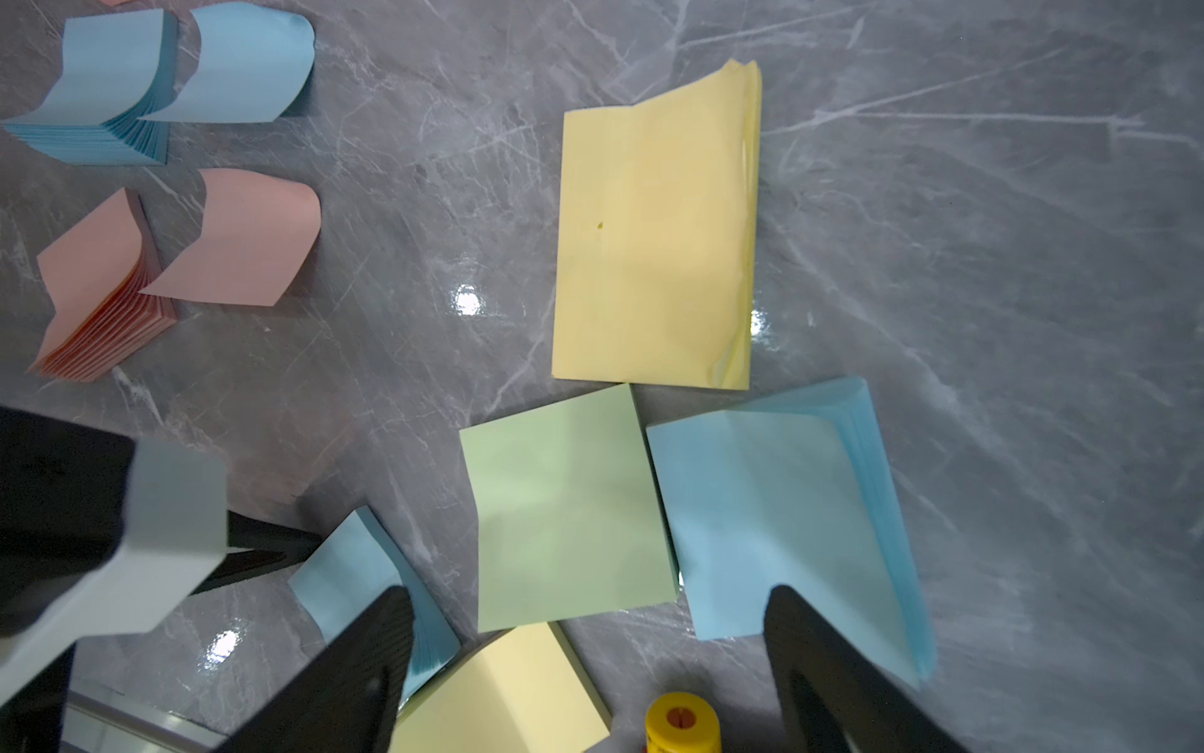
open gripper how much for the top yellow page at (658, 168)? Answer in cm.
About 7.6 centimeters.
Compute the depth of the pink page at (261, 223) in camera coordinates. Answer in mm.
About 215 millimeters.
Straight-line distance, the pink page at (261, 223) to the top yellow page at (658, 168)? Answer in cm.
About 20.2 centimeters.
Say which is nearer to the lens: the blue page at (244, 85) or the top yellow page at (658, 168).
The top yellow page.
